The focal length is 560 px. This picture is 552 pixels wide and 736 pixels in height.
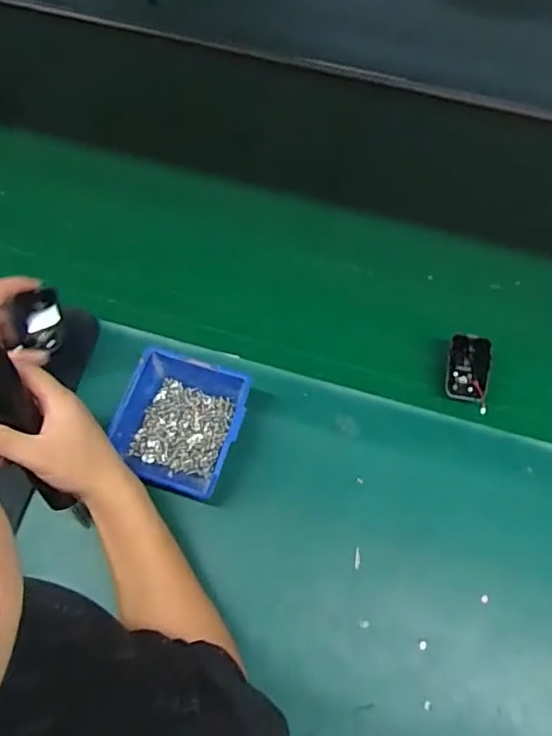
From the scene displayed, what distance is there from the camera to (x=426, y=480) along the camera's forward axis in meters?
0.571

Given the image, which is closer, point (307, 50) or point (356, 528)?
point (356, 528)

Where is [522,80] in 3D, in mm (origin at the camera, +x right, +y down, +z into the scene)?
(367, -427, 833)

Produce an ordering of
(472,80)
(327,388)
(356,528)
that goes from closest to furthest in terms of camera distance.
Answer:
(356,528)
(327,388)
(472,80)

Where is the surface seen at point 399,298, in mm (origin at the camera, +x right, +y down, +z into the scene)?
(149, -83, 675)

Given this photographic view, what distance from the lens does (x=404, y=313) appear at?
0.666m

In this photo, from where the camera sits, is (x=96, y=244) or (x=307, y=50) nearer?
(x=96, y=244)

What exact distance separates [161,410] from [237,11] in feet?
2.344

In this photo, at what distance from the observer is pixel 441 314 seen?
26.14 inches

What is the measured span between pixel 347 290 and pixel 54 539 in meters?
0.420

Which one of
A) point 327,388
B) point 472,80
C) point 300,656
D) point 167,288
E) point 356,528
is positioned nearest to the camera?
point 300,656

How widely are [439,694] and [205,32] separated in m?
0.960

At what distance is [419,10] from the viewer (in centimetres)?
89.7

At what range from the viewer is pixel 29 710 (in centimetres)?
20.6

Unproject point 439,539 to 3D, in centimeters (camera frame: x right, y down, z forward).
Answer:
(15.9, 16.8, 54.6)

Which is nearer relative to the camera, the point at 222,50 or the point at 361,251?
the point at 361,251

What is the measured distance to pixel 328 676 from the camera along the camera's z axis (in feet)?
1.613

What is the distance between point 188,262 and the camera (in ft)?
2.289

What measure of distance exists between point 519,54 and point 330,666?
0.883 meters

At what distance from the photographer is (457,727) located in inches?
18.70

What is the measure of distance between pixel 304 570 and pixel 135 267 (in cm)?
41.0

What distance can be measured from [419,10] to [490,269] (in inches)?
19.49

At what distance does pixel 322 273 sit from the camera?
690 mm
